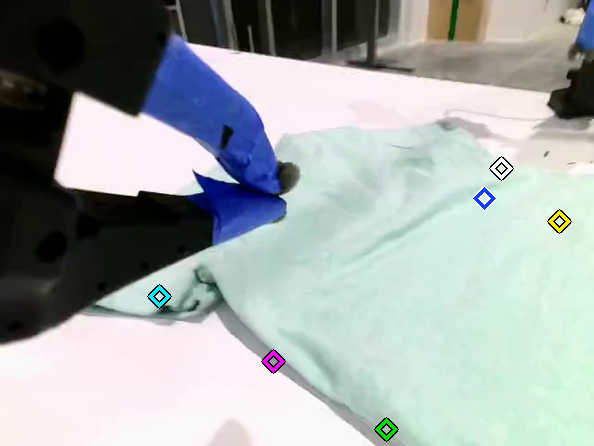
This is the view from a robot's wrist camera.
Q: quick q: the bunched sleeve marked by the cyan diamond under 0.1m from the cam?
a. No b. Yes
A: a
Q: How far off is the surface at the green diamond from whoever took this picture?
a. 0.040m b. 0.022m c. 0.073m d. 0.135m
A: d
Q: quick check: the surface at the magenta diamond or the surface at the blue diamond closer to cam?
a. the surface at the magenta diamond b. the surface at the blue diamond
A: a
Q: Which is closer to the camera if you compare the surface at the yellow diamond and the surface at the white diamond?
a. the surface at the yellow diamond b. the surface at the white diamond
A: a
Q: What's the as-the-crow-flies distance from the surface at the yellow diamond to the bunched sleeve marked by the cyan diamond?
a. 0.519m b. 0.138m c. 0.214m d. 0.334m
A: c
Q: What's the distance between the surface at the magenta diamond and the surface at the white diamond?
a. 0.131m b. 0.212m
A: b
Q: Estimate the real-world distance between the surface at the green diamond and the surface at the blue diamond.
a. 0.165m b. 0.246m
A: a
